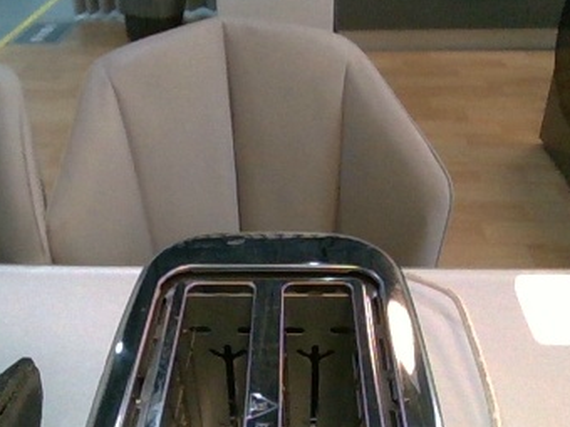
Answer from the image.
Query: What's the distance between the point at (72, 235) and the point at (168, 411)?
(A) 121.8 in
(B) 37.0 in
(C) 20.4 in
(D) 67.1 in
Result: C
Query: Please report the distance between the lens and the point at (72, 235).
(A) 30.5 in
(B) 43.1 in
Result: A
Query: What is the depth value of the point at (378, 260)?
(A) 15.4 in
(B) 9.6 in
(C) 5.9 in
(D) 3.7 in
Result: A
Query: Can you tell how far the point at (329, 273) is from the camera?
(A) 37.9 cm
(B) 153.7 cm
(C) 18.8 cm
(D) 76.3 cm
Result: A
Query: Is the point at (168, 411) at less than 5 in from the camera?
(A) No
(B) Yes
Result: A
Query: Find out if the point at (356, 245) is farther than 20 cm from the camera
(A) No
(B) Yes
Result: B
